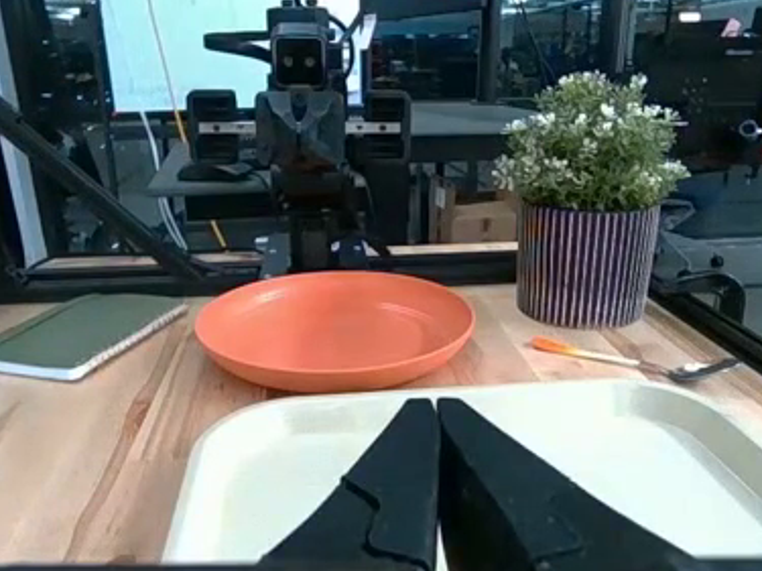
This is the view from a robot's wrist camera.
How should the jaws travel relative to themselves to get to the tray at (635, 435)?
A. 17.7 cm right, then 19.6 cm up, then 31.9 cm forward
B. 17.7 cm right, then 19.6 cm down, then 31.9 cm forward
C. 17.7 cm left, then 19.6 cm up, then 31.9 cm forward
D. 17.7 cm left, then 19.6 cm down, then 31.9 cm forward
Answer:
B.
